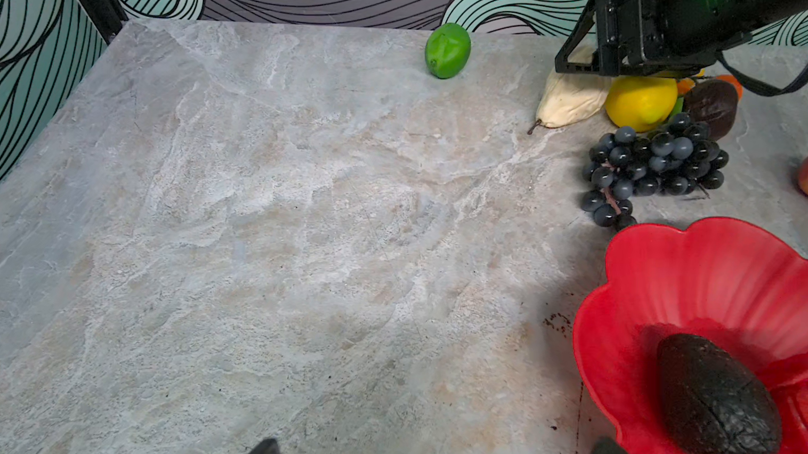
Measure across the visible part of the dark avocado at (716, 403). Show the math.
True size ≈ 6.1 cm
Edge pixels: (682, 449), (745, 366)
Apparent size = √((745 − 682)² + (449 − 366)²) = 104 px
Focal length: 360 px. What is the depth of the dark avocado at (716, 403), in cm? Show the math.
Depth = focal length × true size / apparent size = 360 × 6.1 / 104 = 21.1 cm
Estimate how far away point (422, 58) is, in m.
0.47
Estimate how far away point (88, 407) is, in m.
0.23
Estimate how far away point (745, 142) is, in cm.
42.1
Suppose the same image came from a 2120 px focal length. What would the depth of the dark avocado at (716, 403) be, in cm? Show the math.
Depth = focal length × true size / apparent size = 2120 × 6.1 / 104 = 124.3 cm
